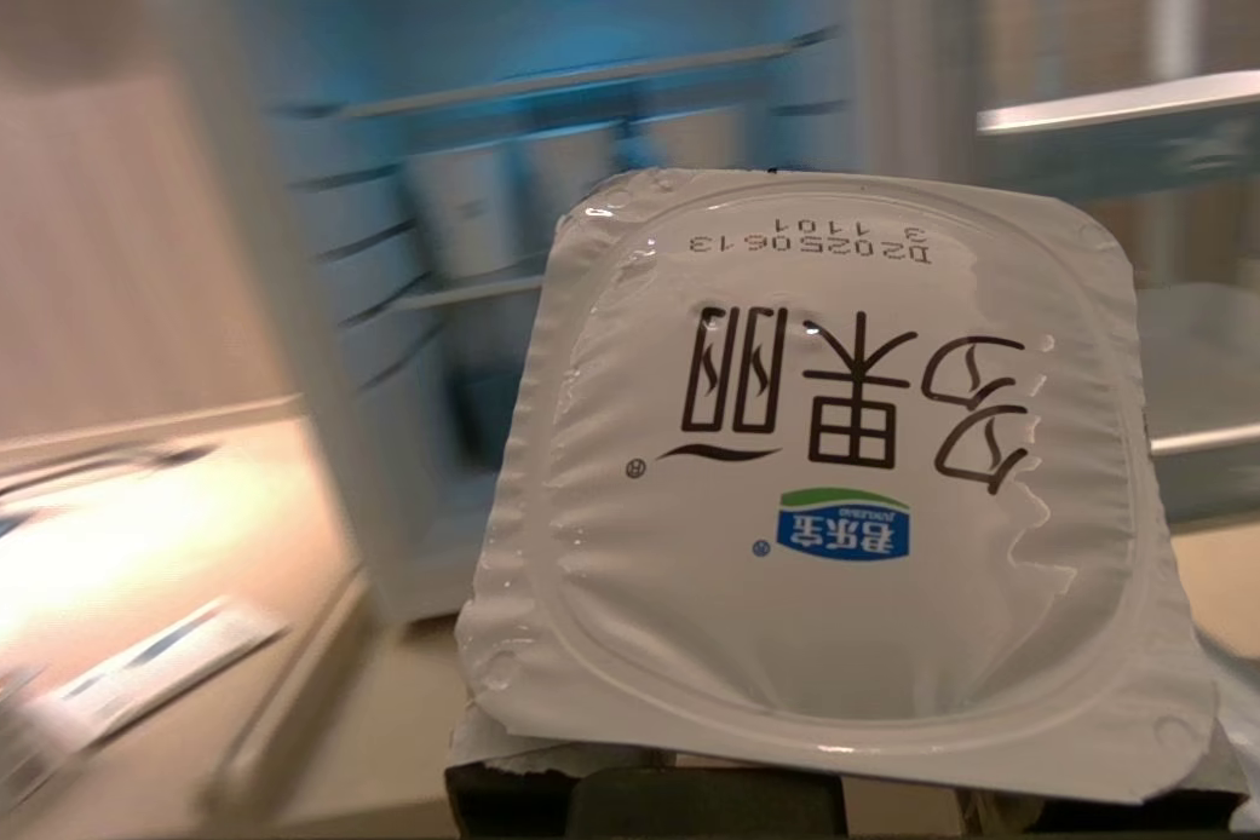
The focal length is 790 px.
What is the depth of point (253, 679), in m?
0.506
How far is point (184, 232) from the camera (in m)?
0.939
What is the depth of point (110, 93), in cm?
87.6
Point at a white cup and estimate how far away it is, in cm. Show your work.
Position in the image: (459, 177)
Edge pixels: (425, 218), (515, 204)
Apparent size = √((515 − 425)² + (218 − 204)²) = 91 px
True size ≈ 6.4 cm
Distance = focal length × true size ÷ apparent size = 790 × 6.4 ÷ 91 = 55.6 cm
